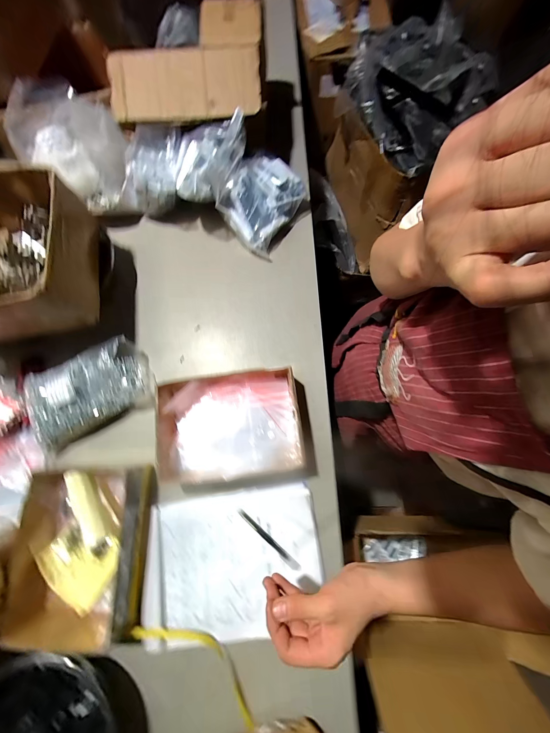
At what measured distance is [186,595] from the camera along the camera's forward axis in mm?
447

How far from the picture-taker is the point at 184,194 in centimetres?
52.2

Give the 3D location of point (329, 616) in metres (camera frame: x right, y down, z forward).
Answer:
(0.057, 0.260, 0.271)

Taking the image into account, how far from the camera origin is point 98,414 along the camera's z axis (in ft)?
1.595

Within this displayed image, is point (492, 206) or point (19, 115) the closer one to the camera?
point (492, 206)

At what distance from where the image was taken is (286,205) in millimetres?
589

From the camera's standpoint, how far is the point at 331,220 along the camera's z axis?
3.110 feet

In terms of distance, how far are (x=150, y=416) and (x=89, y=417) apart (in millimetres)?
104

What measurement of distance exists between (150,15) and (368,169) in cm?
60.1

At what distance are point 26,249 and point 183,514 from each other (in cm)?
57.3

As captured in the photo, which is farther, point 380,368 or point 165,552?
point 165,552

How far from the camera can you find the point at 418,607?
0.931ft

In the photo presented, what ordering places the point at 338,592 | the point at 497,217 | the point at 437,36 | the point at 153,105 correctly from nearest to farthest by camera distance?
1. the point at 497,217
2. the point at 338,592
3. the point at 153,105
4. the point at 437,36

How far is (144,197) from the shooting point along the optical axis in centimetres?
56.2

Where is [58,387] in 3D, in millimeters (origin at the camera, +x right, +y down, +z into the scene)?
(-381, 36, 458)

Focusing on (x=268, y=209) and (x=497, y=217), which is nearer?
(x=497, y=217)

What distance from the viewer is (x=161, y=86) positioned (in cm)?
53.3

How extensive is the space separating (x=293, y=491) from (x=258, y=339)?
0.311 metres

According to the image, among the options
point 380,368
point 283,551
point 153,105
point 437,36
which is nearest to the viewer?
point 380,368

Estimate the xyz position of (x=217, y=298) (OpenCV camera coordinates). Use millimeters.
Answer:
(-131, -155, 596)

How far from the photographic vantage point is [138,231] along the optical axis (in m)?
0.625

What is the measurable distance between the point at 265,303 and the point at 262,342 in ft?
0.311

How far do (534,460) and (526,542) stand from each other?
0.340 ft
